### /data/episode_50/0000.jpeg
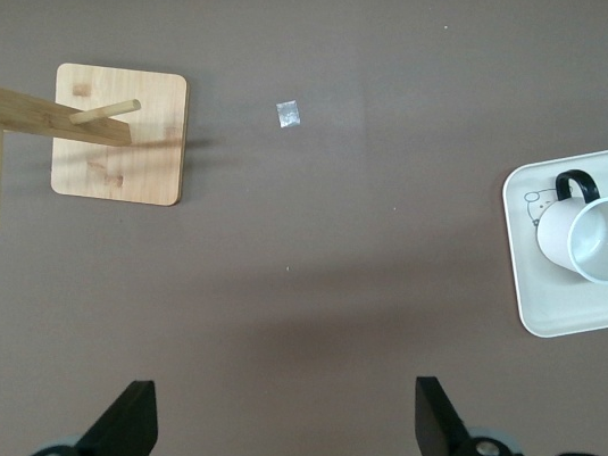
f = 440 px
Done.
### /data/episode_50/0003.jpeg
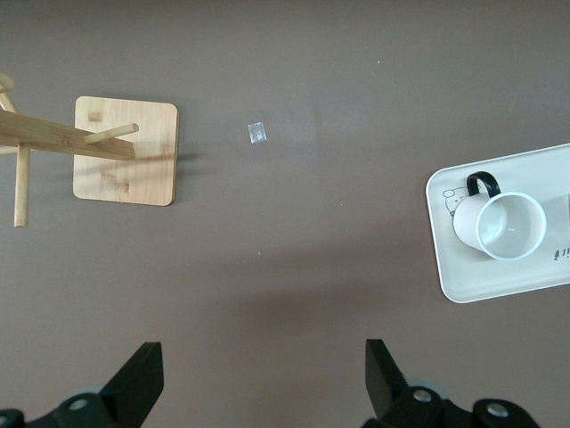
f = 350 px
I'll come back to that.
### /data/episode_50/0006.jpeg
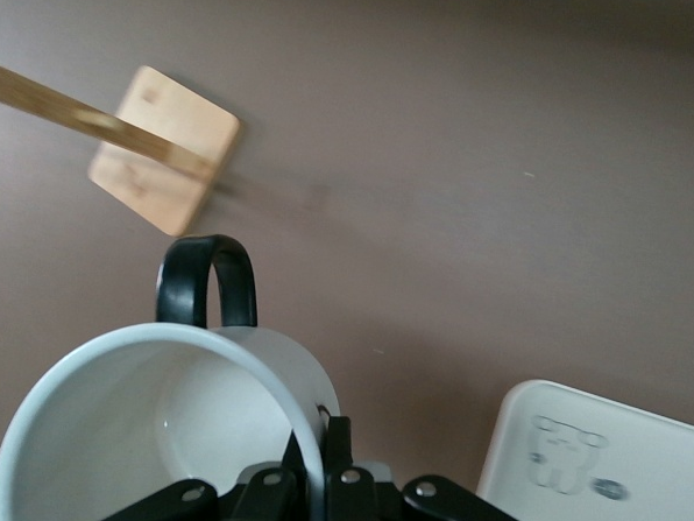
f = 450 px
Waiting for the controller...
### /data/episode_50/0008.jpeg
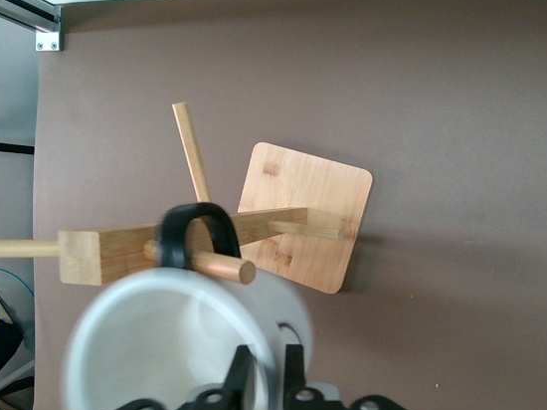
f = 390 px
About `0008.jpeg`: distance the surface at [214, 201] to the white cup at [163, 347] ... 34.7 cm
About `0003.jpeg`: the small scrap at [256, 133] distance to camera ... 53.5 cm
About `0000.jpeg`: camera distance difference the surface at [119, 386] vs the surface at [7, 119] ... 24.2 cm
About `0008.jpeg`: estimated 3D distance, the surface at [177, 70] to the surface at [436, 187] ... 38.3 cm
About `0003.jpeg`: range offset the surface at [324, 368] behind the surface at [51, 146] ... 20.3 cm
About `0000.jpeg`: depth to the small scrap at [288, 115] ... 53.3 cm
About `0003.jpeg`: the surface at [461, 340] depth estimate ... 55.6 cm
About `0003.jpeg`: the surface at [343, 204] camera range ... 54.3 cm
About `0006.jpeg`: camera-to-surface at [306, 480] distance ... 12.9 cm
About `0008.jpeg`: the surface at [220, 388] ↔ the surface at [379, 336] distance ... 38.1 cm
